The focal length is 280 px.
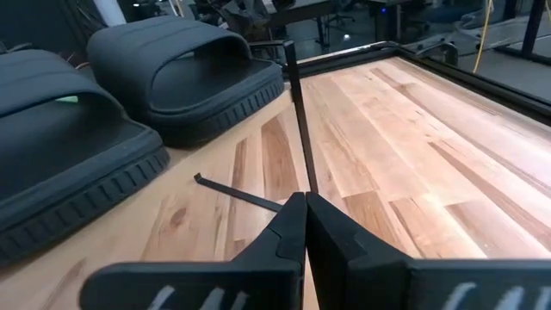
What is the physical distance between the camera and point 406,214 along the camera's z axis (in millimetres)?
277

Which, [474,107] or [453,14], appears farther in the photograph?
[453,14]

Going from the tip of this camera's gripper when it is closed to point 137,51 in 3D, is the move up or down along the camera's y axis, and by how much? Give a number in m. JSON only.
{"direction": "up", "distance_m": 0.079}

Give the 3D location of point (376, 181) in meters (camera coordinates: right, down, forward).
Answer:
(0.112, 0.028, 0.326)

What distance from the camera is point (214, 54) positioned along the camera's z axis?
203mm

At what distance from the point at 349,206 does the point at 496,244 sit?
128mm

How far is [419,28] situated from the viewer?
134.26 inches

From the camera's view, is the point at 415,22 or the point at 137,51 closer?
the point at 137,51

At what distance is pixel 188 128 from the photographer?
0.476 ft

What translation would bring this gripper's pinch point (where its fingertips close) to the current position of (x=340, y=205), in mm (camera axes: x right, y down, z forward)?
(55, 35, 197)

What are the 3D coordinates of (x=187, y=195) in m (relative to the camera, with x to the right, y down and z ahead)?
(-0.127, 0.052, 0.380)

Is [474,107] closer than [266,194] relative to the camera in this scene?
No

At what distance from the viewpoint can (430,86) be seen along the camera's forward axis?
0.514 meters

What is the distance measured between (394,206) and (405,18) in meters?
3.831

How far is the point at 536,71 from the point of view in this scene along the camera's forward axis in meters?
2.500

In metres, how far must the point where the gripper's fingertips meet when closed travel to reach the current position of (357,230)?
0.037

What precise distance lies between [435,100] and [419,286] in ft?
1.662

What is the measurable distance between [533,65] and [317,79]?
309.2cm

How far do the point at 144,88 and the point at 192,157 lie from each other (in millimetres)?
48

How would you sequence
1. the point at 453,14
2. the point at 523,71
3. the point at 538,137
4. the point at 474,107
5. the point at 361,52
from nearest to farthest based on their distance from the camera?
the point at 538,137
the point at 474,107
the point at 361,52
the point at 523,71
the point at 453,14

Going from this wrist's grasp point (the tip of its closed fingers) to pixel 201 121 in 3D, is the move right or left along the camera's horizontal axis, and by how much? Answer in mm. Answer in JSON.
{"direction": "left", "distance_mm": 51}

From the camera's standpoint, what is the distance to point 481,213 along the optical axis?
259mm

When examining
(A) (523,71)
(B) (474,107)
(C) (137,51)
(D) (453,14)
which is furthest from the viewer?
(D) (453,14)

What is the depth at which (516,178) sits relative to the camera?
0.285 metres

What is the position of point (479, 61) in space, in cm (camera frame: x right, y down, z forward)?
(211.7, -101.9, 296.4)

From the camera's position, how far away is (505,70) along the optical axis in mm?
2644

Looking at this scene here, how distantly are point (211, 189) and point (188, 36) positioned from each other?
239 millimetres
